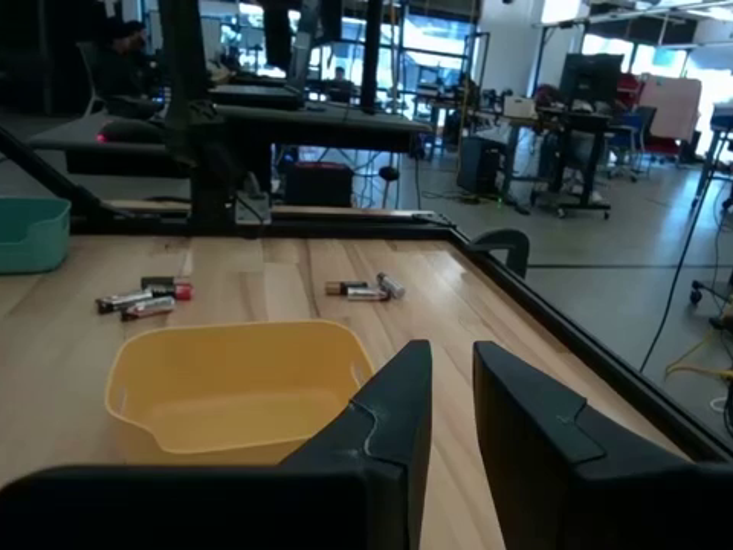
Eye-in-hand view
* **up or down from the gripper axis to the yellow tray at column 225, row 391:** down
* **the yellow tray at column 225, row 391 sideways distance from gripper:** 14 cm left
